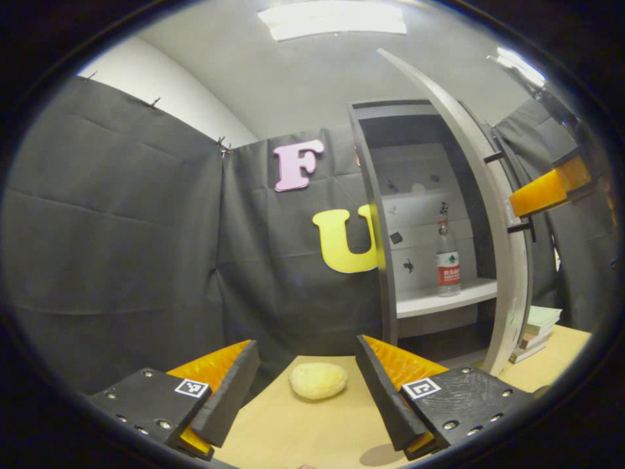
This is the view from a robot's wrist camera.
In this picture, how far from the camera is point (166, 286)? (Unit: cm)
59.5
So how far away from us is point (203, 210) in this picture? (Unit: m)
0.864
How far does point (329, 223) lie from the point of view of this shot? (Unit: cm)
81.7
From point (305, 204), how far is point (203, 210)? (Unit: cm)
47.5
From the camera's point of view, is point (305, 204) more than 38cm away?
Yes
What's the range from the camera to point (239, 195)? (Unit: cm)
94.2
